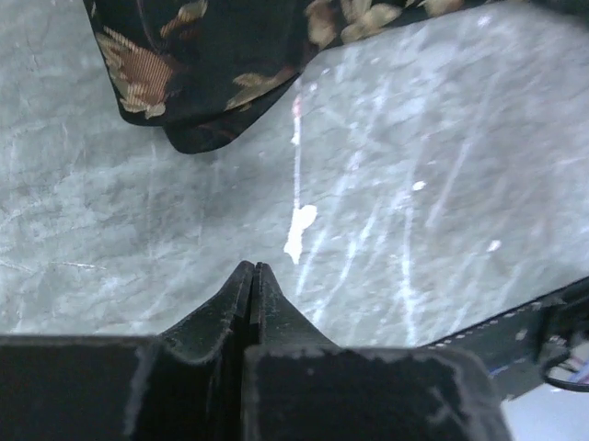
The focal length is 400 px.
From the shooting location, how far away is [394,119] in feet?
0.707

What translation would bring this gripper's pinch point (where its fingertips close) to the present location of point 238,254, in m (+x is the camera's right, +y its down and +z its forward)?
(-0.013, -0.001, 0.049)

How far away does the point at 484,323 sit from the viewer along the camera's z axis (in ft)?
1.128

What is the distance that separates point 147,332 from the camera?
18.8cm

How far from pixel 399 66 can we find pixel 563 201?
0.718 feet

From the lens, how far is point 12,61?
12.6 cm

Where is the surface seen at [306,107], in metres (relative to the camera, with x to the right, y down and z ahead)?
(0.006, -0.053, 0.187)

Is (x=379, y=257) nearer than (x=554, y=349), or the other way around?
(x=379, y=257)

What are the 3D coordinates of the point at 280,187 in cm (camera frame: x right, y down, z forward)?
(-0.7, -1.6, 19.6)

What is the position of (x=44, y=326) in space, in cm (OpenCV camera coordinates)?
(-10.7, 4.5, 16.2)

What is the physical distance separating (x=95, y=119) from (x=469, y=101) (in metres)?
0.204

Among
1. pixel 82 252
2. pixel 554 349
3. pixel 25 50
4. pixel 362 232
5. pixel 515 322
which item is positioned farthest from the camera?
pixel 554 349

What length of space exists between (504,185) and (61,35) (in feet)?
0.909

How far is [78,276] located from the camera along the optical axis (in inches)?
6.35

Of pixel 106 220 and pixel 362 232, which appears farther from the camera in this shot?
pixel 362 232

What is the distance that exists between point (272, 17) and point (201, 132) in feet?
0.132

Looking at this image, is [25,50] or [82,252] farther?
[82,252]

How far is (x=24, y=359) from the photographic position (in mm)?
31

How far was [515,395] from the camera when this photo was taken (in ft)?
1.391

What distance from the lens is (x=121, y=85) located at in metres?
0.109

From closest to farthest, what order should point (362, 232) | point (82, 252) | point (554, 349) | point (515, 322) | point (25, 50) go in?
1. point (25, 50)
2. point (82, 252)
3. point (362, 232)
4. point (515, 322)
5. point (554, 349)

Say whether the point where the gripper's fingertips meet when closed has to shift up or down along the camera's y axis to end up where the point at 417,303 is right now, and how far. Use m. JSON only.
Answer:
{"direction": "down", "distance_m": 0.041}

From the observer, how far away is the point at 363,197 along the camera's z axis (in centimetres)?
22.5

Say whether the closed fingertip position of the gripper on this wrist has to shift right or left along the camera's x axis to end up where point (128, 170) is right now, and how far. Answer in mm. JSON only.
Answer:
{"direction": "left", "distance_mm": 52}

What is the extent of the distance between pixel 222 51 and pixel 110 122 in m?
0.065

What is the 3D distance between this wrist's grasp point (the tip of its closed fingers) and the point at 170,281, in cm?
5.7

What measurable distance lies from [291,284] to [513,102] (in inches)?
7.16
